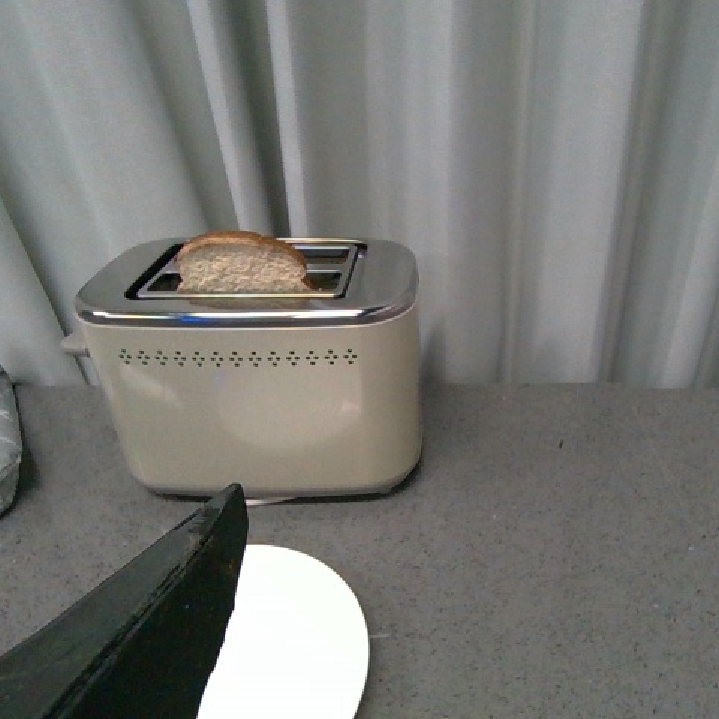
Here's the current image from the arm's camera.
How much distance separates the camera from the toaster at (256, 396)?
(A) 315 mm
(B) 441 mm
B
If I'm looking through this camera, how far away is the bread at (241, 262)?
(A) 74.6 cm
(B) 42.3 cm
B
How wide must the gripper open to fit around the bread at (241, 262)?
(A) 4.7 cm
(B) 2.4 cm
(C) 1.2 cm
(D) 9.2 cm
A
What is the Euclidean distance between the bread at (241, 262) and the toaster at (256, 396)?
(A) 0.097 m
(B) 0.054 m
A
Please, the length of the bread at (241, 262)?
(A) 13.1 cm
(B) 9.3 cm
B
